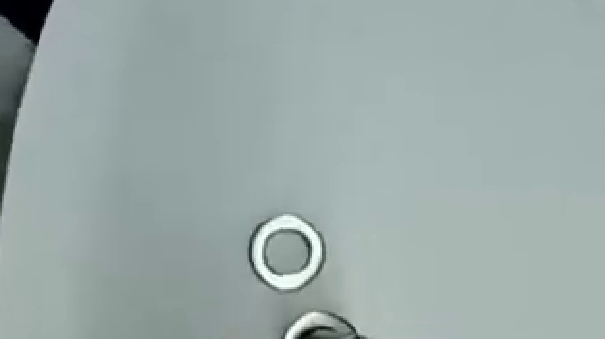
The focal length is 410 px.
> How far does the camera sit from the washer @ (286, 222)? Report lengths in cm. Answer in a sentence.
Seen from the camera, the washer @ (286, 222) lies at a depth of 19.8cm.
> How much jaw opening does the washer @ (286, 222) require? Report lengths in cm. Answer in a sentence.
The estimated width of the washer @ (286, 222) is 3.4cm.
